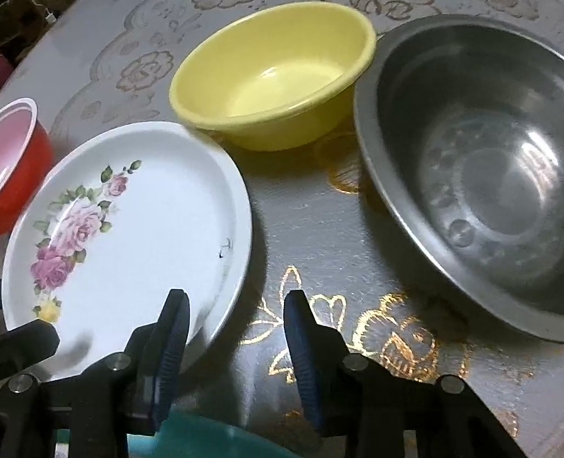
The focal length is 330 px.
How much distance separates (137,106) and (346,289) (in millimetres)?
209

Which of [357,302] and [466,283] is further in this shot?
[357,302]

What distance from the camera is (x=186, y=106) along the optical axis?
0.164m

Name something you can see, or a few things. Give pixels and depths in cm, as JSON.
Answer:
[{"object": "teal-rimmed plate", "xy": [243, 449], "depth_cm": 10.1}]

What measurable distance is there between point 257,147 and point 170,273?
81 millimetres

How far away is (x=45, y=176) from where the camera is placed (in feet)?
0.579

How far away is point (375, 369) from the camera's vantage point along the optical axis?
0.252 feet

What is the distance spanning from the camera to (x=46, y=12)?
4.867 ft

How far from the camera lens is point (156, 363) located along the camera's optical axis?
0.237 feet

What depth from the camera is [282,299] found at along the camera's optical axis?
0.511 ft

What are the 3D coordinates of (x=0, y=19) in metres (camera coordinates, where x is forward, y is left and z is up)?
(1.406, 2.023, 1.562)

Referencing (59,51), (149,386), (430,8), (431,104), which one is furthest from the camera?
(59,51)

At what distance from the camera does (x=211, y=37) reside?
19.3 centimetres

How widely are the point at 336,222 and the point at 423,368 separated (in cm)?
8.4

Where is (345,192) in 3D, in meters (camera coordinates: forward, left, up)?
(0.174, -0.034, 0.019)

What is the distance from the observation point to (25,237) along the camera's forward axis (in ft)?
0.519

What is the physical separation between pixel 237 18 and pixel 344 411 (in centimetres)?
32.1

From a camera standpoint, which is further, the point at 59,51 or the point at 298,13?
the point at 59,51
